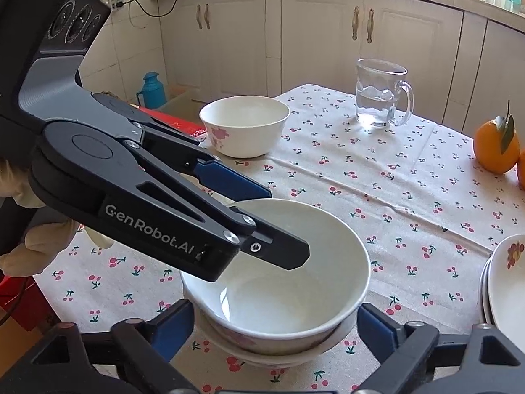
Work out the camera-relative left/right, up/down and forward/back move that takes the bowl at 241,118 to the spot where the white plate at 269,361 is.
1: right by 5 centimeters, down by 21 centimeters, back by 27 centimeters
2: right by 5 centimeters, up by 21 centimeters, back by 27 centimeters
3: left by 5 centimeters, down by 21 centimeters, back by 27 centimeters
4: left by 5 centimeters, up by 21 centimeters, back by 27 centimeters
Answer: 1
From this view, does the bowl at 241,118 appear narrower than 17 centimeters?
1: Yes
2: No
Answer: 1
